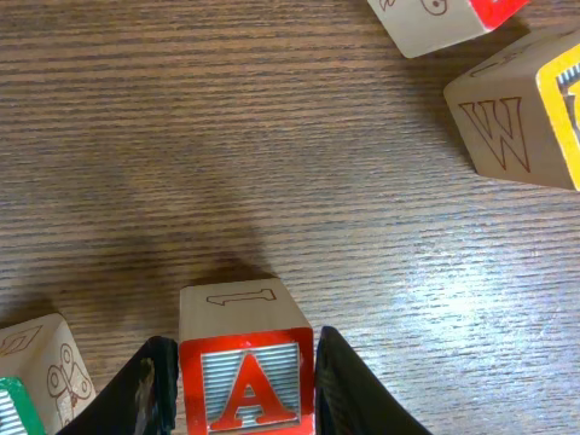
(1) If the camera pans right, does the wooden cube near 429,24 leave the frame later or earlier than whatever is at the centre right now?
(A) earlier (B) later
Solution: (B)
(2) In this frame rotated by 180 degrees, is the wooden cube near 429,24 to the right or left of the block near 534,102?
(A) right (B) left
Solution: (A)
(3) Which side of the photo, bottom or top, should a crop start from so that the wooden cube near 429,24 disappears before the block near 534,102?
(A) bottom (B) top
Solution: (B)
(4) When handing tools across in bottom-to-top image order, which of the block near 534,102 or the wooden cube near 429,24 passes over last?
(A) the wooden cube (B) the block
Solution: (A)
